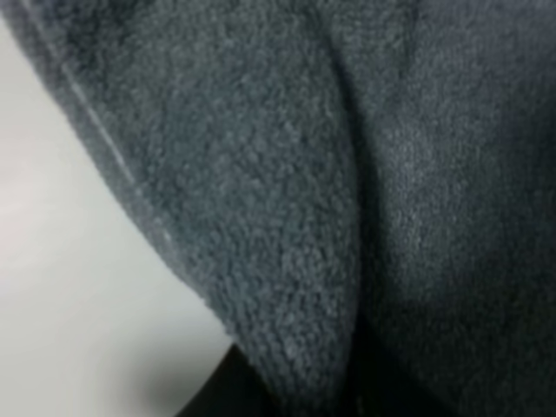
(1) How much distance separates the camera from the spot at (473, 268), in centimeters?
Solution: 12.1 cm
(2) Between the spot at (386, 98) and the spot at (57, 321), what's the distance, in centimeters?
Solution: 8.9 cm
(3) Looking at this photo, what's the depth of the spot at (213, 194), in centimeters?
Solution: 10.6 cm
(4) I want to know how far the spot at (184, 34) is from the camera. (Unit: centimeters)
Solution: 11.2 cm
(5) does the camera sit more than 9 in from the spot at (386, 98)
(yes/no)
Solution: No
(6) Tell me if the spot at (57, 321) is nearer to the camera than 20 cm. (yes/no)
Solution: Yes
